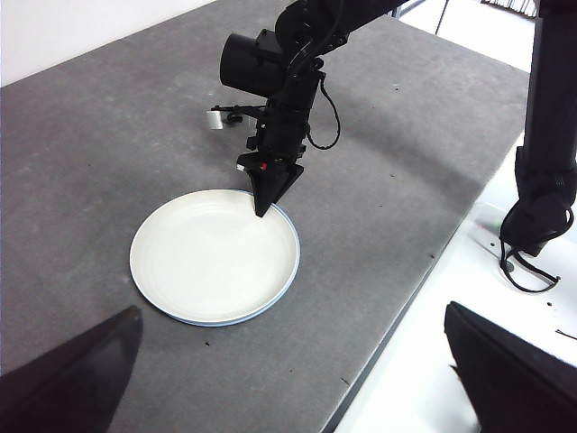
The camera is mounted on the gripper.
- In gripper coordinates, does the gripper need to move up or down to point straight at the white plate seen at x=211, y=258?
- down
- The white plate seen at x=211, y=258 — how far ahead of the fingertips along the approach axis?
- about 38 centimeters
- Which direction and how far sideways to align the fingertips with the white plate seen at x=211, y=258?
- left by 11 centimeters
